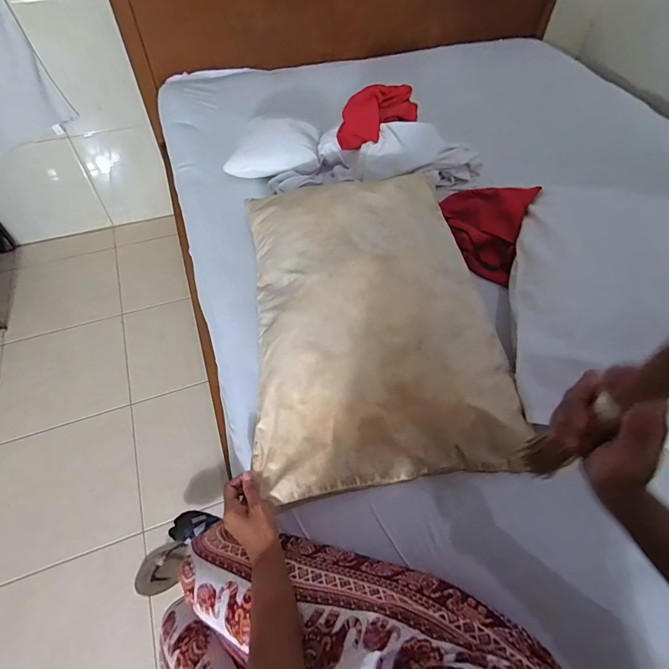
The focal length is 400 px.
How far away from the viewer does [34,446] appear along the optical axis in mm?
1254

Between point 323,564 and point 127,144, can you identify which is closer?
point 323,564

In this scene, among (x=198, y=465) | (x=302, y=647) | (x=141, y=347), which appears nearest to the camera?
(x=302, y=647)

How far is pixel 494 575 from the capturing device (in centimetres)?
55.3

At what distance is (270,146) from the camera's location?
40.67 inches

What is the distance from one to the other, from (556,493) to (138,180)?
1903 mm

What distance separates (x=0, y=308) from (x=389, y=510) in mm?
1826

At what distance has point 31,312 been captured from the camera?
1.577 meters

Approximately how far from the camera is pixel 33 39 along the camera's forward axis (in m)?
1.315

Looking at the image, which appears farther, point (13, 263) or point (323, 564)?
point (13, 263)

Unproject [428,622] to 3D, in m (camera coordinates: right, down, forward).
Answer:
(0.104, 0.322, 0.447)

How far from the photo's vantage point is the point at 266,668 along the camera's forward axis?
0.406 meters

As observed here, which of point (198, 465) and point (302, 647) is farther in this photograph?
point (198, 465)

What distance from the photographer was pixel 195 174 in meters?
1.062

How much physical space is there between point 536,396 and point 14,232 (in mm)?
2109

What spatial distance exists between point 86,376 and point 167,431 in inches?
15.81

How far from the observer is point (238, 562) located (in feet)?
1.802

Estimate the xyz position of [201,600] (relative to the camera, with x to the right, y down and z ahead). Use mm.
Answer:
(-176, 351, 530)

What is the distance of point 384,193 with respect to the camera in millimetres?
796

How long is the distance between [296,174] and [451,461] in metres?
0.781

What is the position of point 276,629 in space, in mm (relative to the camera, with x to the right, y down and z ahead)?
(-63, 320, 435)

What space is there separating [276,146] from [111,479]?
1063mm

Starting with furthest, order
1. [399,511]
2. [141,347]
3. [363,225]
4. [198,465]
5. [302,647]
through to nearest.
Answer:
[141,347], [198,465], [363,225], [399,511], [302,647]
